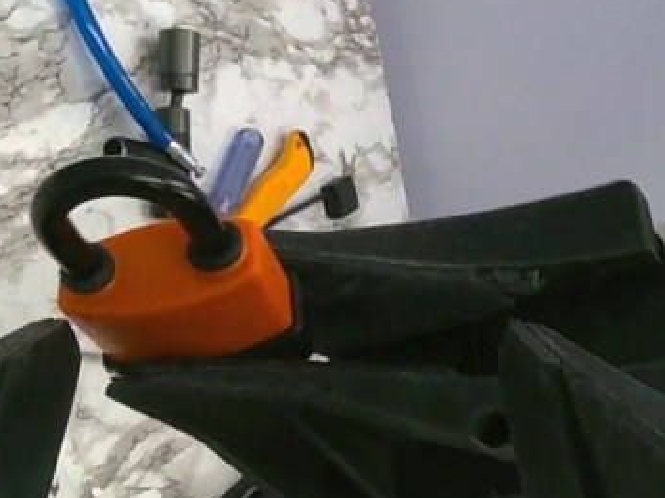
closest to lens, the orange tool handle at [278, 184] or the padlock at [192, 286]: the padlock
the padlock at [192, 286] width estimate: 0.040 meters
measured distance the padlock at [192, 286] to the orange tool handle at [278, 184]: 0.467 meters
